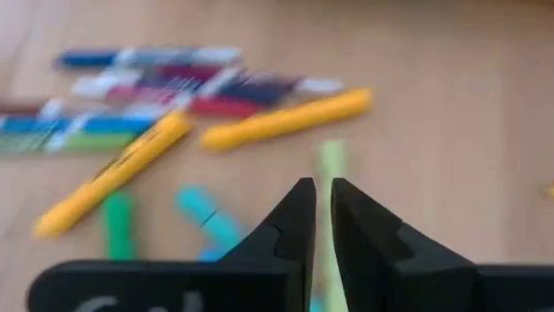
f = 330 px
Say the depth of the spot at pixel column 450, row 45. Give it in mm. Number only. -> 281
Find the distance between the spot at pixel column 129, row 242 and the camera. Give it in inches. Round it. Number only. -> 9
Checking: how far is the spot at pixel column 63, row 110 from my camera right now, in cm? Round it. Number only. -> 26
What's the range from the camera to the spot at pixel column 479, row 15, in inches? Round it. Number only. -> 11
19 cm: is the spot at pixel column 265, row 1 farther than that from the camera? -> yes
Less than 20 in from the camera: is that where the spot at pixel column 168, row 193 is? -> yes
